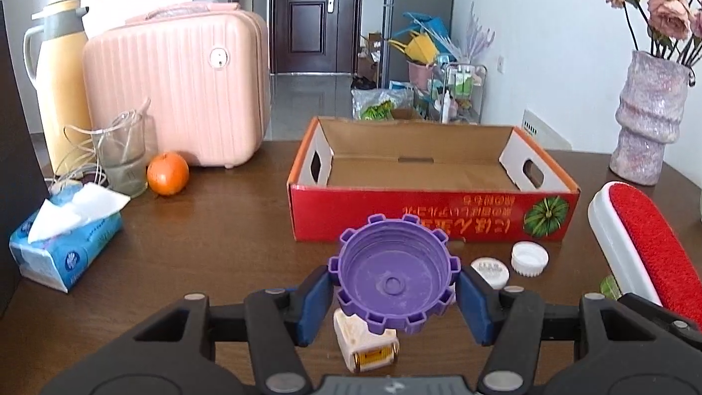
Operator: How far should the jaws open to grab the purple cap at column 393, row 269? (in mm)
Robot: Roughly 46 millimetres.
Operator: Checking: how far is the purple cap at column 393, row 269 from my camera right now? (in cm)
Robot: That's 15.3 centimetres.
